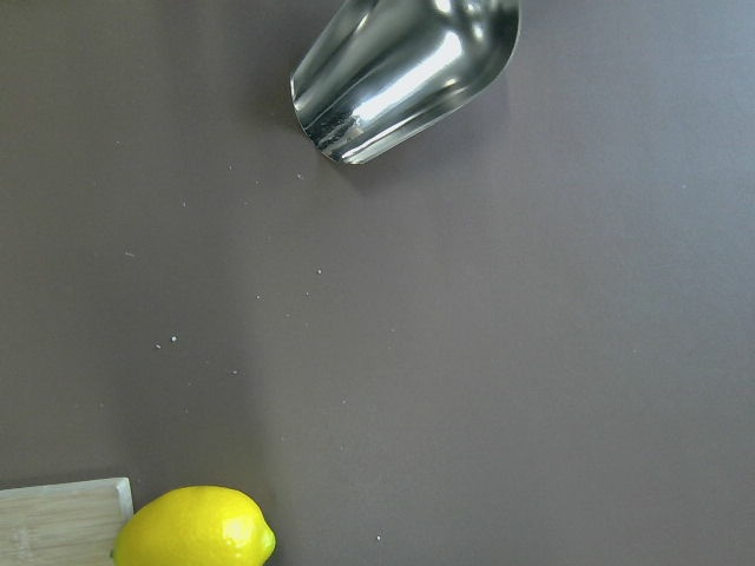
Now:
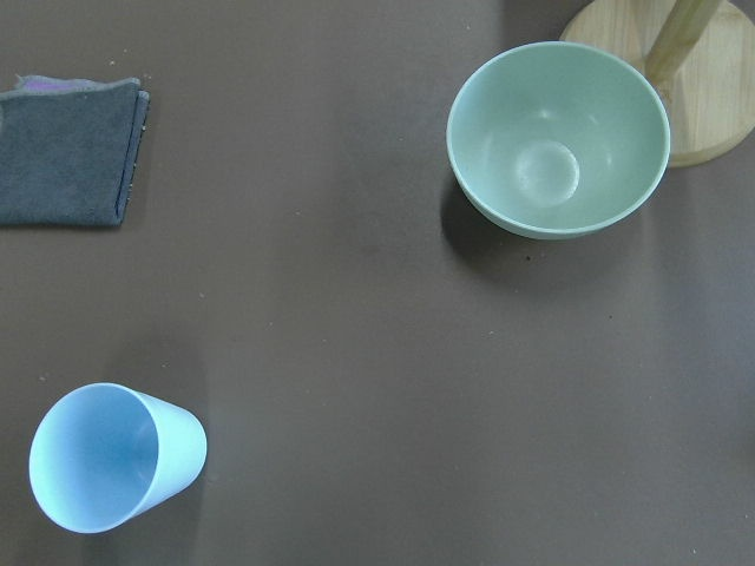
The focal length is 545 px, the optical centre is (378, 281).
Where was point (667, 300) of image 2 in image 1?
out of view
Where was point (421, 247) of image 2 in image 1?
out of view
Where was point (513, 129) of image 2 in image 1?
out of view
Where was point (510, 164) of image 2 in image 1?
out of view
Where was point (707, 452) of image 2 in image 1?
[193, 113]
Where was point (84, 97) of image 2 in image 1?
out of view
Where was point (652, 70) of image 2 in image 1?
out of view
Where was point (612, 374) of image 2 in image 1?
[103, 48]
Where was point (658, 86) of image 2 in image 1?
out of view
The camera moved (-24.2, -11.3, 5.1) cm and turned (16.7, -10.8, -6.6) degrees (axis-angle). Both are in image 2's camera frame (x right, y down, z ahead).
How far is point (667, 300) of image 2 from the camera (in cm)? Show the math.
Match in image 1: out of view, so can't triangulate
Depth ≈ 35.8 cm
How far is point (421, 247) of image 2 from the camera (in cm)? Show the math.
Match in image 1: out of view, so can't triangulate
Depth ≈ 38.8 cm
